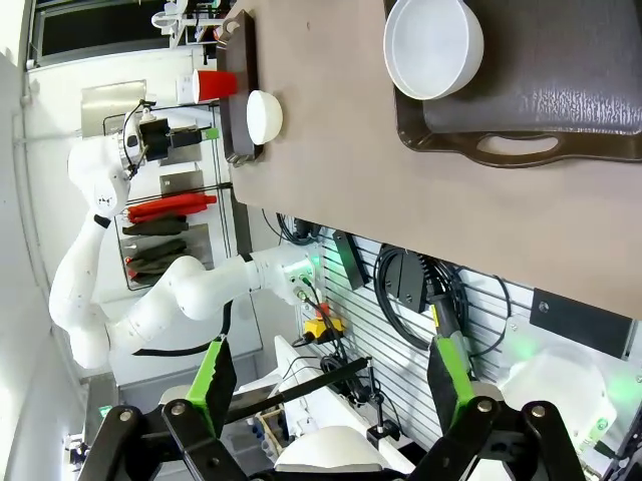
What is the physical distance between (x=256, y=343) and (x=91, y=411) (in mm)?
2300

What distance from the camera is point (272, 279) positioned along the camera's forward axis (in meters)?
0.99

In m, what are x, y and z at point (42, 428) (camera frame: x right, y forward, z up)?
(-2.548, 2.304, -1.645)

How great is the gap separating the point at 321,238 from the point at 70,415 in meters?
3.93

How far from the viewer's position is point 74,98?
9.438ft

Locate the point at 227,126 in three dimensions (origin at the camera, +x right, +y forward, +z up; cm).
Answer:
(-28.9, 104.4, 37.1)

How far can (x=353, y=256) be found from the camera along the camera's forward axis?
832 millimetres

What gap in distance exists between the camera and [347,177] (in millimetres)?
550

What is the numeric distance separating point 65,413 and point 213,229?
9.312 feet

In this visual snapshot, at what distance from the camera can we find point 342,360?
95.9cm

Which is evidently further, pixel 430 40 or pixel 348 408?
pixel 348 408

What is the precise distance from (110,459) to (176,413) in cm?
2.5

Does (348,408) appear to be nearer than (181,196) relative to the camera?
Yes

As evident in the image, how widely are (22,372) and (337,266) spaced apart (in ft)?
10.38

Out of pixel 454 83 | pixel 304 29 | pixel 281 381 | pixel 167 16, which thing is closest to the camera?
pixel 454 83

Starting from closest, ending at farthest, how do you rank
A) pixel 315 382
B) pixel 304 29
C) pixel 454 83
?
pixel 454 83, pixel 304 29, pixel 315 382

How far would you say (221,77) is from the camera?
0.89 m

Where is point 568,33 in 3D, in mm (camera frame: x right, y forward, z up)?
(196, 205, 171)

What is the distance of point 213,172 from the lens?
13.635 feet

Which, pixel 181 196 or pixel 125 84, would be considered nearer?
pixel 125 84

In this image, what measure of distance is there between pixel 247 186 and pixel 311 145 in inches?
16.86

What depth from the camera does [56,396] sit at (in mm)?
2837

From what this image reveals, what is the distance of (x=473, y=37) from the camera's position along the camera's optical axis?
0.803 feet
